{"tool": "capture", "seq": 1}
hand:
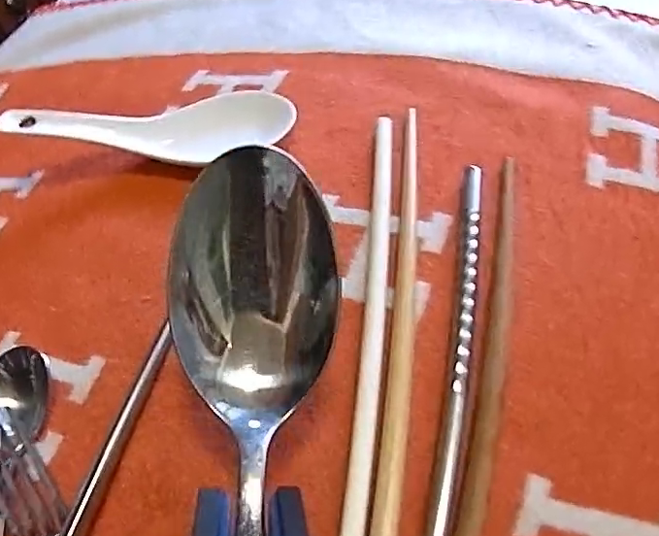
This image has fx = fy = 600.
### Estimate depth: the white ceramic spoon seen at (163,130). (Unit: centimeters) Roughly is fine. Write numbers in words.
Twenty-three centimetres

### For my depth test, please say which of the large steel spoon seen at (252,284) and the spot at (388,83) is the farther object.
The spot at (388,83)

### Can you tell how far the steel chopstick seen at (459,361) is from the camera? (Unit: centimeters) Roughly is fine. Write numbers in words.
Sixteen centimetres

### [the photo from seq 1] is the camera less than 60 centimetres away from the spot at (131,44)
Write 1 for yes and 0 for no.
1

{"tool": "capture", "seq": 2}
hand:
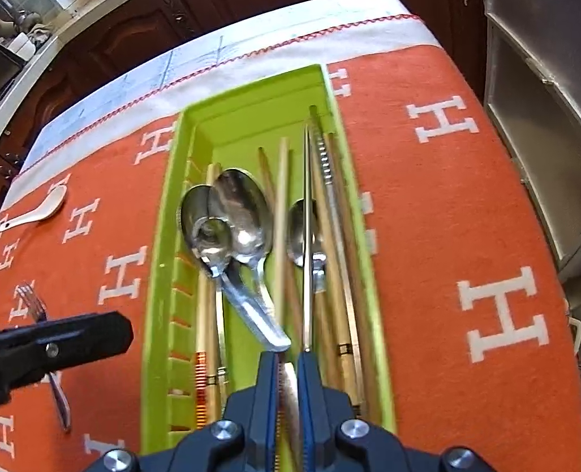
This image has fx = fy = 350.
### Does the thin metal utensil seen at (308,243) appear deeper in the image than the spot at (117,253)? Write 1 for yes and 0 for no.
0

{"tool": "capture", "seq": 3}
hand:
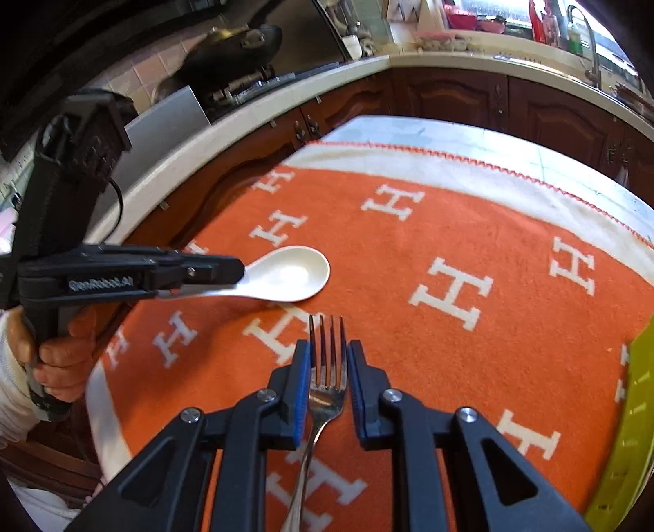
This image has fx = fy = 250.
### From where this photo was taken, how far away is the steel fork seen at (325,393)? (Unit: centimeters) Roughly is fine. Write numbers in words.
Thirteen centimetres

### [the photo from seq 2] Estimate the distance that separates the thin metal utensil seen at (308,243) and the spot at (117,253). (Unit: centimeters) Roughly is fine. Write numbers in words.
Eighteen centimetres

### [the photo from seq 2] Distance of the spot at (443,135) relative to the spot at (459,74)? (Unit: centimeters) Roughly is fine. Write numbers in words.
Eight centimetres

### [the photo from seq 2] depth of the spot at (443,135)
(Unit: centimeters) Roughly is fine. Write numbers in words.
Twenty-two centimetres

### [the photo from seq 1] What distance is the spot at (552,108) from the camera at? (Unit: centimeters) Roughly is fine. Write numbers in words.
Twenty-two centimetres

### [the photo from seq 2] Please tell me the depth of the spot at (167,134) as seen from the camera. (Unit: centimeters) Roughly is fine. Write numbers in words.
Thirty-three centimetres

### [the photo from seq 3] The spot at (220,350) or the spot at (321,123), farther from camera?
The spot at (321,123)

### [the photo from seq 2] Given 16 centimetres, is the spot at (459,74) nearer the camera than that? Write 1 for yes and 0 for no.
0

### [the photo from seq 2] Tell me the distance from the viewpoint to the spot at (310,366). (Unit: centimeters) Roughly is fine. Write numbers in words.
Eleven centimetres

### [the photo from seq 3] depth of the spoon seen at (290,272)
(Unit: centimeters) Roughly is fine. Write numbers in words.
Eighteen centimetres

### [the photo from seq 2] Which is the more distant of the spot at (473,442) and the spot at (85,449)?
The spot at (85,449)

